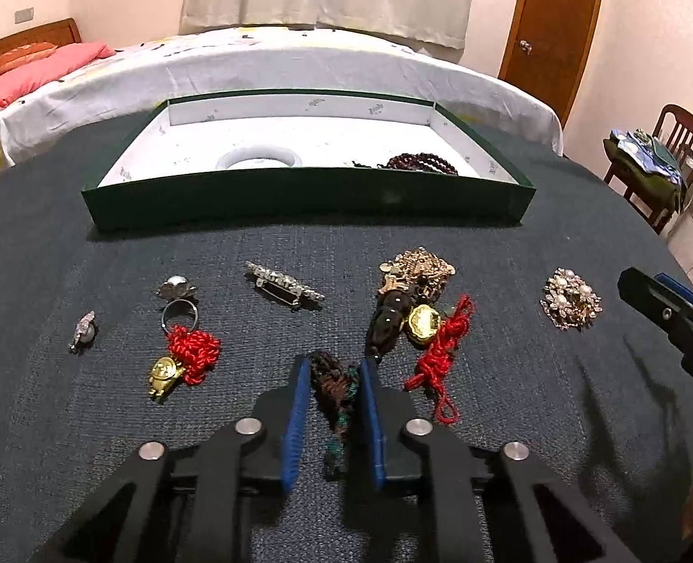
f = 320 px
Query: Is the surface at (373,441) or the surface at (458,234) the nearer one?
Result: surface at (373,441)
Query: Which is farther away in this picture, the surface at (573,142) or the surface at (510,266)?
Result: surface at (573,142)
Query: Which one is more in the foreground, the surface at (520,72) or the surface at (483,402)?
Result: surface at (483,402)
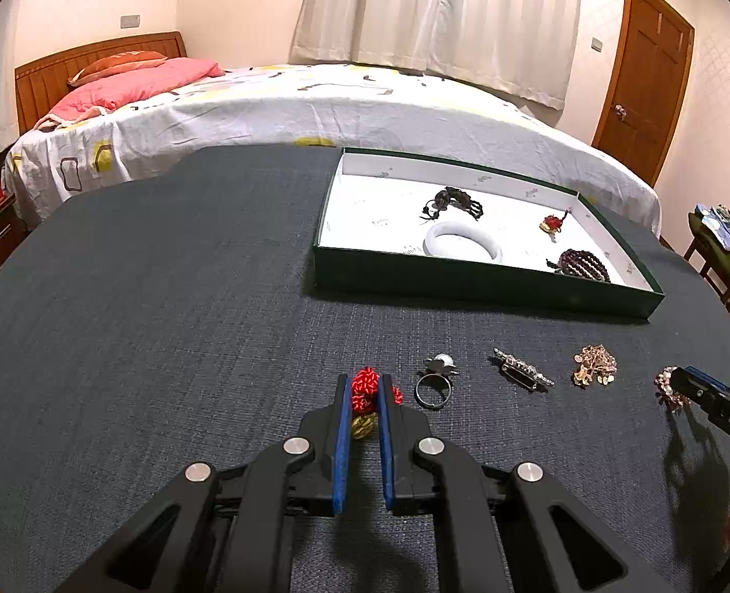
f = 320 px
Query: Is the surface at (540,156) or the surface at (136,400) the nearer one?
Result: surface at (136,400)
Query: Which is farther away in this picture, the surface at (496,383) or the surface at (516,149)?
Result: surface at (516,149)
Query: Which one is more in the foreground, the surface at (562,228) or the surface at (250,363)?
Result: surface at (250,363)
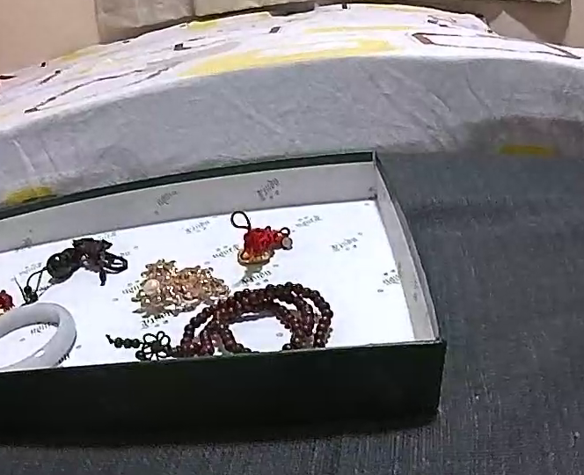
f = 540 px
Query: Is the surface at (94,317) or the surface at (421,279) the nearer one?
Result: surface at (421,279)
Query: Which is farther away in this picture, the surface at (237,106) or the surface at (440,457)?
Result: surface at (237,106)
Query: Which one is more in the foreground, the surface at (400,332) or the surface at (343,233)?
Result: surface at (400,332)
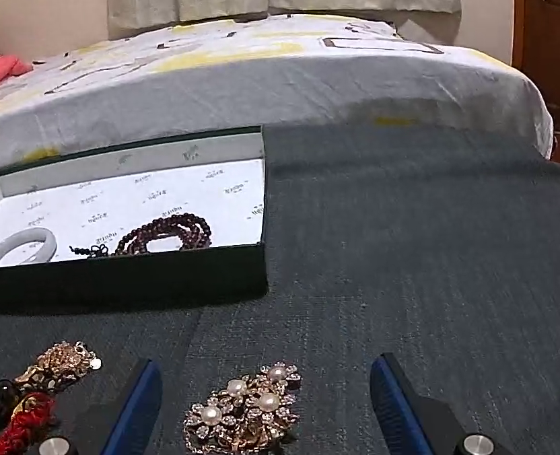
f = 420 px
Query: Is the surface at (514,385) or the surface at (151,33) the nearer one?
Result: surface at (514,385)
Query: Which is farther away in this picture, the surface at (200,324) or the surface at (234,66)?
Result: surface at (234,66)
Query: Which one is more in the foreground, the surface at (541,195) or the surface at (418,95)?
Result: surface at (541,195)
